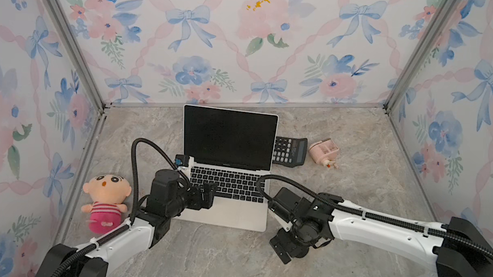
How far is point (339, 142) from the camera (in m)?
1.118
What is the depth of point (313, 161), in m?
1.045
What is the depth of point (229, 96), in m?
1.222
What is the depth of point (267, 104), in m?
1.264
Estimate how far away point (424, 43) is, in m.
1.010
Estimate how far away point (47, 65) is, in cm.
92.2
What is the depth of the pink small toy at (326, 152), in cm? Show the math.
True size: about 11.0 cm
Opposite edges: (315, 142), (337, 163)
Size in pixels = sqrt((337 - 315)^2 + (163 - 142)^2) = 30 px
Focal length: about 300 px
Distance from the camera = focal length * true size / size in pixels = 300 * 11.0 / 30 = 110.0 cm
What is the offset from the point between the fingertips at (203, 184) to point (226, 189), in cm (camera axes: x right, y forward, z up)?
6.9, 8.2, -3.1
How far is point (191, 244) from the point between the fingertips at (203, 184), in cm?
17.7
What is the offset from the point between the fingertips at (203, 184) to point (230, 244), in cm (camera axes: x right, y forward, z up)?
8.1, -1.7, -17.3
